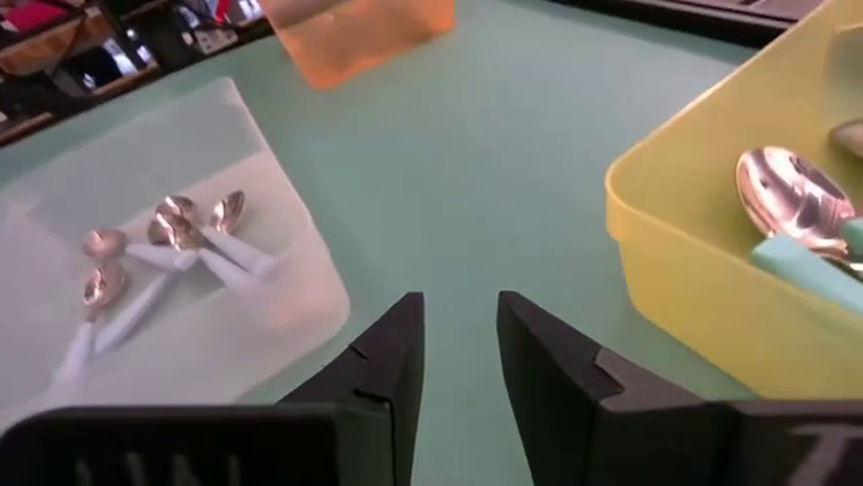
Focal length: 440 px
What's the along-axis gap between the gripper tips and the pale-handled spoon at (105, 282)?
18.4 cm
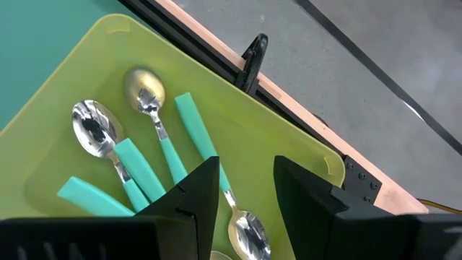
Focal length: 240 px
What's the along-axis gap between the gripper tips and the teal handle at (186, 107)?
13.3 cm
